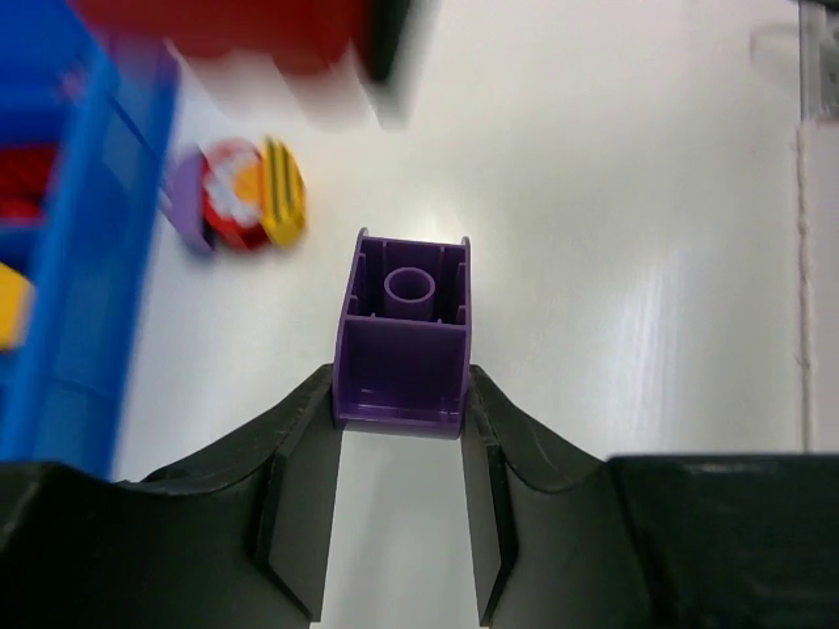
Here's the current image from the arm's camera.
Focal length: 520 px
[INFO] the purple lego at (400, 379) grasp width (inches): 1.3
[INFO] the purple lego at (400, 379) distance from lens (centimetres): 13.1
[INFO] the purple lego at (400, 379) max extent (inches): 2.1
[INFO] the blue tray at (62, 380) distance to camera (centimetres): 24.6
